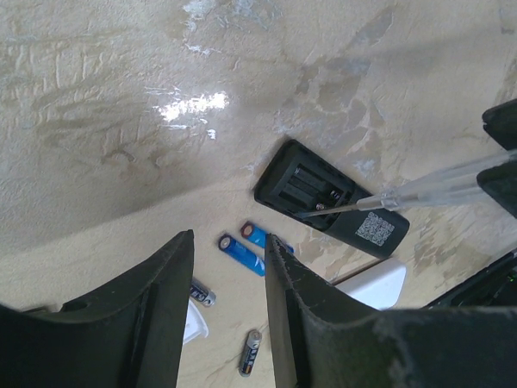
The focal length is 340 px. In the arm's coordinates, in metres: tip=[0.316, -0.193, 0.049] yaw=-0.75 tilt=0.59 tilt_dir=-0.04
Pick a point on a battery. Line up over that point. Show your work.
Battery: at (255, 336)
Going straight down, the gripper lands at: (198, 201)
Gap right in the picture ≈ 0.039 m
Gap up in the picture ≈ -0.132 m
Picture right, in the arm's axes = (cos(yaw), sin(yaw)) = (cos(-0.75), sin(-0.75)) = (0.732, -0.682)
Picture up, in the arm's axes = (-sin(yaw), cos(yaw)) = (0.682, 0.732)
Move = gap right × picture right + gap up × picture up = 0.039 × (0.732, -0.682) + (-0.132) × (0.682, 0.732) = (-0.061, -0.123) m
Target = tip + move = (0.316, -0.193) + (-0.061, -0.123) = (0.255, -0.316) m
Length of the move = √((-0.061)² + (-0.123)²) = 0.137 m
Already lined up (within 0.02 m)? 0.137 ≥ 0.02, so no
